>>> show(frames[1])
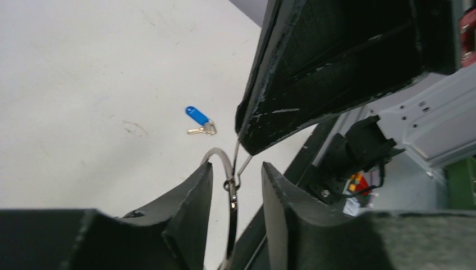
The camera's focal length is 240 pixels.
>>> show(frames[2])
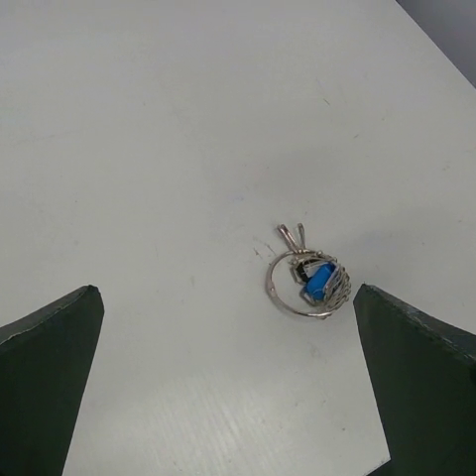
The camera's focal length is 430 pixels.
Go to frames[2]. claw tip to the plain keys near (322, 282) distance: 31.8 centimetres.
